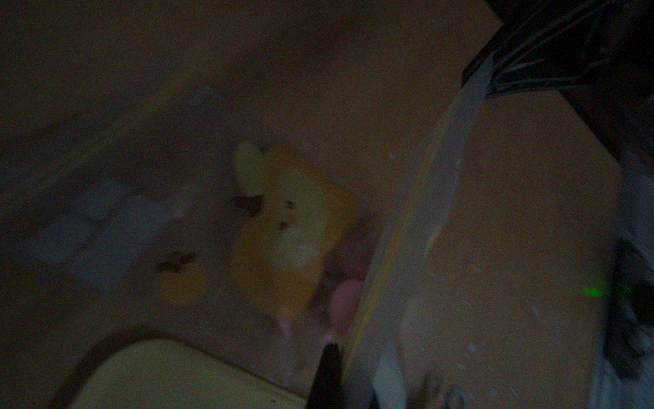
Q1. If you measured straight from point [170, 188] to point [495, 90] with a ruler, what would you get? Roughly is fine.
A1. approx. 23 cm

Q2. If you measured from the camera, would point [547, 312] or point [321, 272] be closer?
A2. point [321, 272]

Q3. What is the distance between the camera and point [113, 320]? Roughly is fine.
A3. approx. 18 cm

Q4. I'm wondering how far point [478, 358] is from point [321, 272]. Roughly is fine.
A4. approx. 20 cm

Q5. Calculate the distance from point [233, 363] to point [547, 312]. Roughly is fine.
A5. approx. 39 cm

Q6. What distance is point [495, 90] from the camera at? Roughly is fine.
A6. approx. 14 cm

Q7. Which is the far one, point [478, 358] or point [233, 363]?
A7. point [478, 358]

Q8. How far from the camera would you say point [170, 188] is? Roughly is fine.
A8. approx. 21 cm

